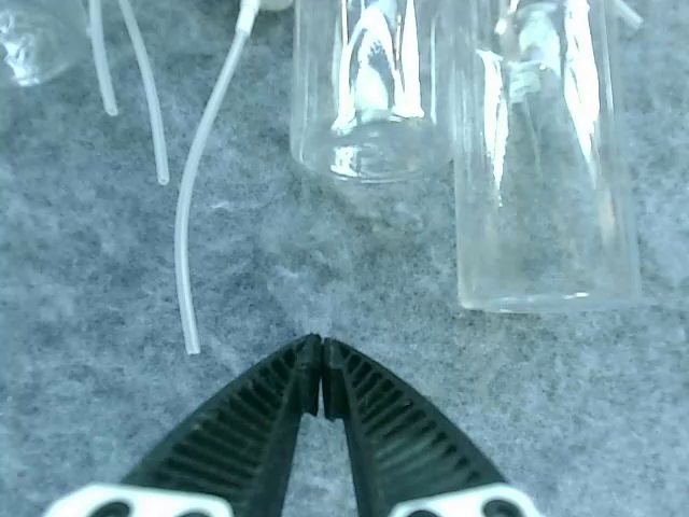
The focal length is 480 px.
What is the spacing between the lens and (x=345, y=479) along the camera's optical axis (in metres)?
0.132

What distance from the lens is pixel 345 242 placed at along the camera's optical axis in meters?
0.141

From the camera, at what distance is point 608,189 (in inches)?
5.78

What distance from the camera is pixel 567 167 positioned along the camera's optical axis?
14.7cm

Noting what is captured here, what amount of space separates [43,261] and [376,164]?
0.099 m

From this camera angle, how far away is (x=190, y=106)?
0.479 ft

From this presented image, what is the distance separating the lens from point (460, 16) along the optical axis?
0.505ft

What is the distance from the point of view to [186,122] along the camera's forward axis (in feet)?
0.476

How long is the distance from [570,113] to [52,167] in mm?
155

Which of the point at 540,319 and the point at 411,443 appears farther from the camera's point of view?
the point at 540,319

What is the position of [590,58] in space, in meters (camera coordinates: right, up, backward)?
(0.073, 0.063, -0.153)

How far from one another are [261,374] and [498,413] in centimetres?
6.9

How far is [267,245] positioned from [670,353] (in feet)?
0.395

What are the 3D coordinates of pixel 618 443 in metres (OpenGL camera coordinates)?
(0.073, -0.052, -0.136)

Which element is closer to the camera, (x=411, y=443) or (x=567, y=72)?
(x=411, y=443)

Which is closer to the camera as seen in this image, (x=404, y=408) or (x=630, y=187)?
(x=404, y=408)

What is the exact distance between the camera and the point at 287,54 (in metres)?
0.150

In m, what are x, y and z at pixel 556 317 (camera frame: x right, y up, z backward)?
(0.058, -0.017, -0.141)

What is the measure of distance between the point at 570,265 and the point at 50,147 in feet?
0.513

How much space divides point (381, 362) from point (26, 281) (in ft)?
0.335

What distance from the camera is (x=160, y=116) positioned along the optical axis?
14.5cm
